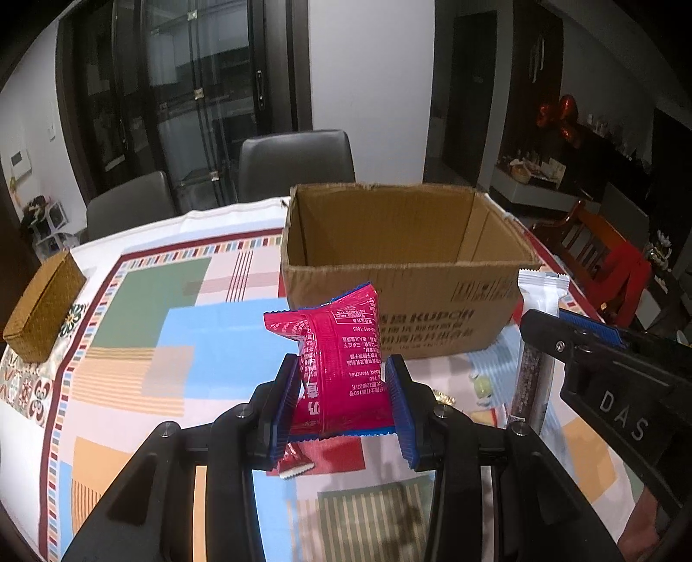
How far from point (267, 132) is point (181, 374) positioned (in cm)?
129.6

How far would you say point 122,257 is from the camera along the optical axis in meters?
0.476

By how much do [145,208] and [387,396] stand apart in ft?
2.809

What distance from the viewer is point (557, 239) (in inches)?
25.66

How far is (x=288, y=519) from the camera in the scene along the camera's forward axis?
17.5 cm

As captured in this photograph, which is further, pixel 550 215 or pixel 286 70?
pixel 550 215

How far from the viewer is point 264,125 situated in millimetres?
1123

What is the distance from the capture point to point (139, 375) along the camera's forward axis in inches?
10.70

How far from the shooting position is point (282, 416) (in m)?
0.080

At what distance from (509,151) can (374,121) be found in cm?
166.9

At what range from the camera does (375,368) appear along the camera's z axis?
10.1 cm

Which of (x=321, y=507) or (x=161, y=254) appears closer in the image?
(x=321, y=507)

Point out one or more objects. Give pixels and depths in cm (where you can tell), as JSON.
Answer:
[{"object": "woven brown box", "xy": [43, 307]}, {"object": "open cardboard box", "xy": [407, 277], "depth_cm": 19.5}, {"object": "red snack packet", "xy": [342, 346], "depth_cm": 10.1}]

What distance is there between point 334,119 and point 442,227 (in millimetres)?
1065

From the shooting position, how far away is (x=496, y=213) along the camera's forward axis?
262mm

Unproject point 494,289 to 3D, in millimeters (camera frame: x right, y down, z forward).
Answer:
(137, -4, 212)

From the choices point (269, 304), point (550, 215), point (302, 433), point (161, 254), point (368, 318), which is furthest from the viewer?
point (550, 215)

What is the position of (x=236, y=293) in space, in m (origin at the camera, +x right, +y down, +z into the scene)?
(-0.160, -0.001, 0.380)
